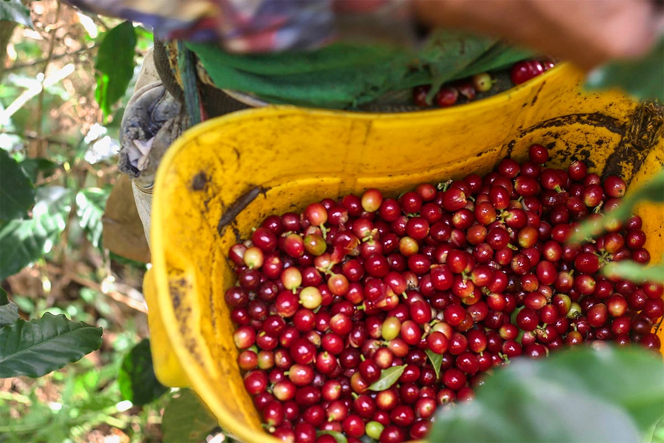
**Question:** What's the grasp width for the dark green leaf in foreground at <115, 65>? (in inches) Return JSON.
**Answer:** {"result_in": 1.7}

